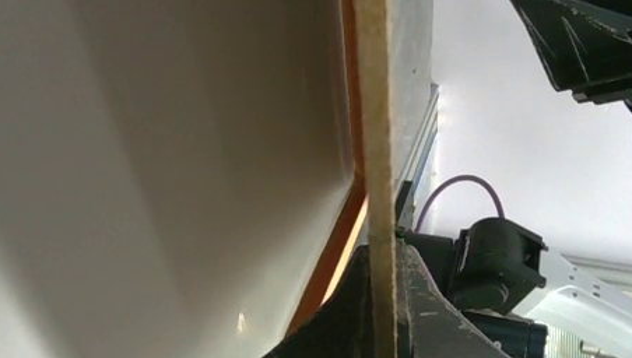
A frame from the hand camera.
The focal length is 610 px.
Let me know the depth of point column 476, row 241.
Roughly 57.9 cm
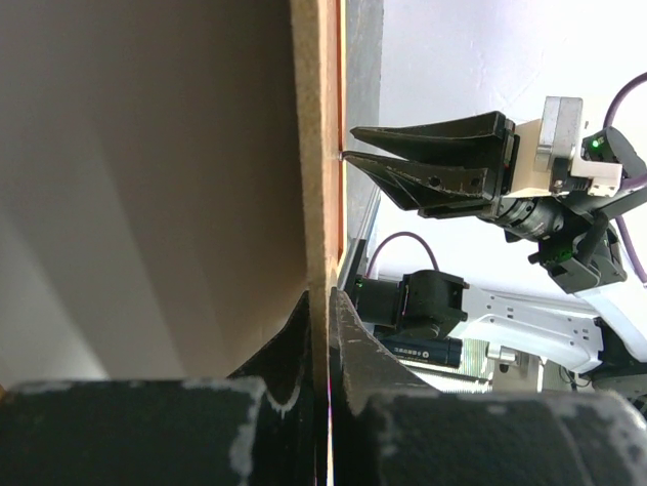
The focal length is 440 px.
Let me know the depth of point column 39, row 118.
Roughly 11.1 cm
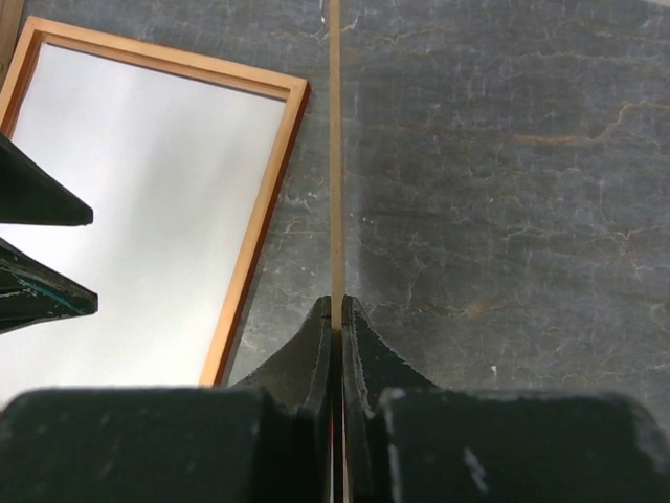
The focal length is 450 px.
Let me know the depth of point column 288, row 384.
Roughly 7.8 cm
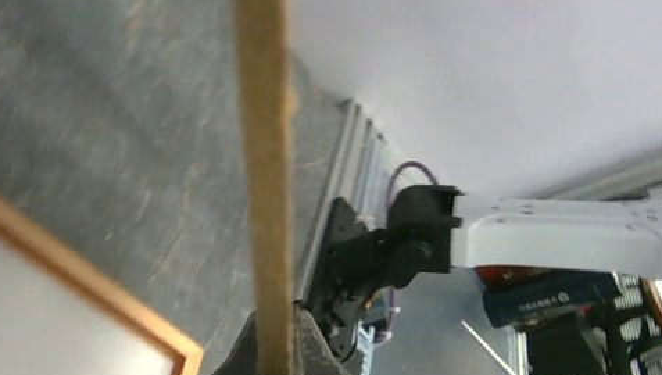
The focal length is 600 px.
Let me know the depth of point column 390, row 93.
Roughly 87.4 cm
